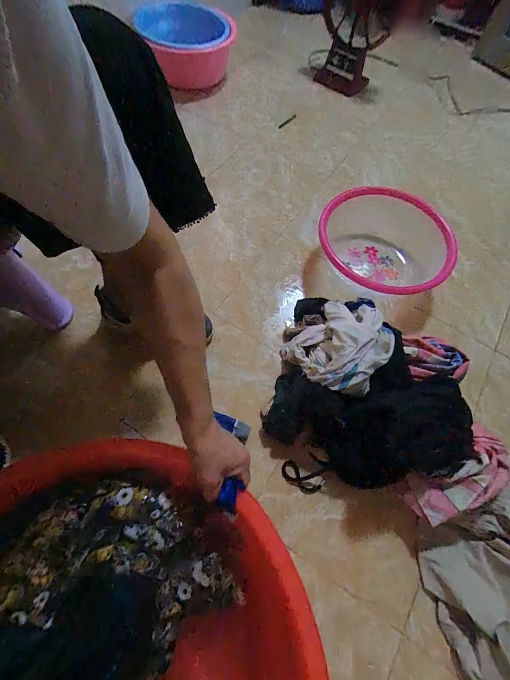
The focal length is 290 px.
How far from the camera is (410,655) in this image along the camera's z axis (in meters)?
0.463

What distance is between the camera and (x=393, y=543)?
52.7 cm

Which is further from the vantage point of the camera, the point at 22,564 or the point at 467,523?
the point at 467,523

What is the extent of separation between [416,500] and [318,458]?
0.172 metres

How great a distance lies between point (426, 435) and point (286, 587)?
33.1 cm

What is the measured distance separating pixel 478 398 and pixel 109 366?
2.636ft

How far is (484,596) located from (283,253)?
772 mm

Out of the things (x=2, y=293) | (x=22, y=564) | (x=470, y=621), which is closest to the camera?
(x=22, y=564)

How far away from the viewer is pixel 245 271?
2.478 feet

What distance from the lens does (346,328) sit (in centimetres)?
54.0

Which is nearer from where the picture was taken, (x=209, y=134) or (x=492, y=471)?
(x=492, y=471)

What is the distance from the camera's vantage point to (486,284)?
774 mm

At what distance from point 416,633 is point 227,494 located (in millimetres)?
411

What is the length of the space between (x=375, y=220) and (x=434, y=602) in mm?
802

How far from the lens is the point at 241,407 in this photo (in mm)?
622

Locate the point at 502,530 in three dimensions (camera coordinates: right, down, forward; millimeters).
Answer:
(413, 318, 492)

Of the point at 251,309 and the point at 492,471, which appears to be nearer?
the point at 492,471

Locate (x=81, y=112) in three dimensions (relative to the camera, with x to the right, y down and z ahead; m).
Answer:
(-0.110, -0.145, 0.188)

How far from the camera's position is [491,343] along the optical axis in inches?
27.44

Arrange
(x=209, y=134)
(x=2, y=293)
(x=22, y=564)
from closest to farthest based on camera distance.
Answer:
(x=22, y=564) < (x=2, y=293) < (x=209, y=134)

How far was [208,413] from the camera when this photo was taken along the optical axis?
35.8 cm

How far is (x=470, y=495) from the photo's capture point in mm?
479

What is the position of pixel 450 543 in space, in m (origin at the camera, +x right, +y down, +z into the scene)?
(0.341, 0.355, 0.515)
